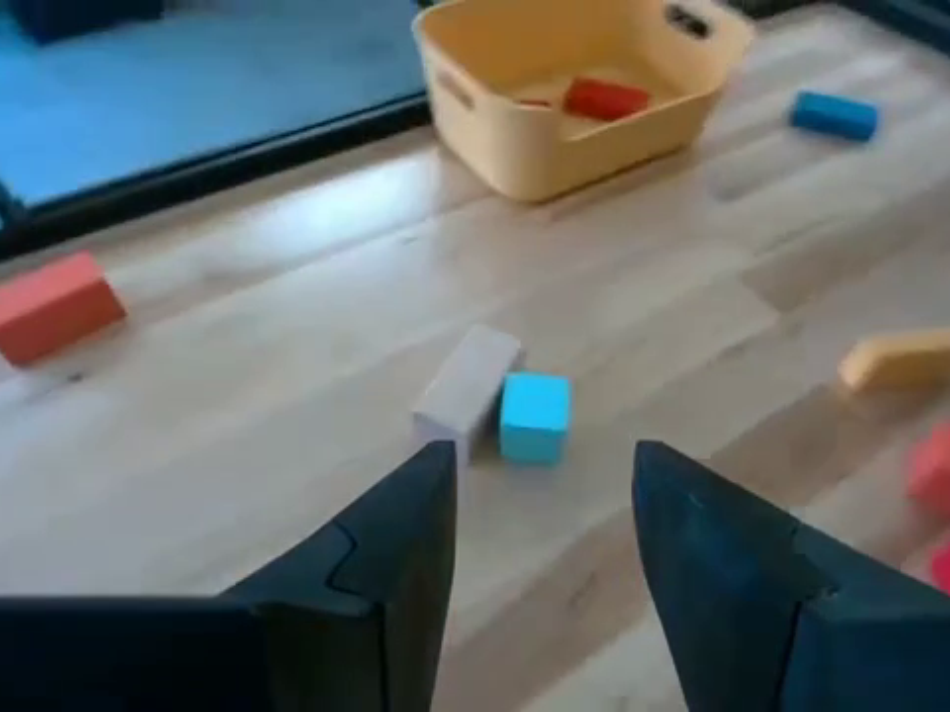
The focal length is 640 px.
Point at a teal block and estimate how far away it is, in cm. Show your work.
Location: (531, 428)
Opposite edges: (534, 374), (534, 463)
Span in pixels = 463 - 374 = 89 px
Actual span ≈ 4.2 cm
Distance from the camera = focal length * actual span / span in pixels = 640 * 4.2 / 89 = 30.2 cm
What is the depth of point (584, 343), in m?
0.36
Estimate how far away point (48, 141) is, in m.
1.84
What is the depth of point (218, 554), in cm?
27.9
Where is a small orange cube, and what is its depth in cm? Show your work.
Location: (56, 305)
Opposite edges: (30, 273), (65, 346)
Span in pixels = sqrt((65 - 30)^2 + (346 - 273)^2) = 81 px
Actual span ≈ 4.1 cm
Distance from the camera = focal length * actual span / span in pixels = 640 * 4.1 / 81 = 32.4 cm
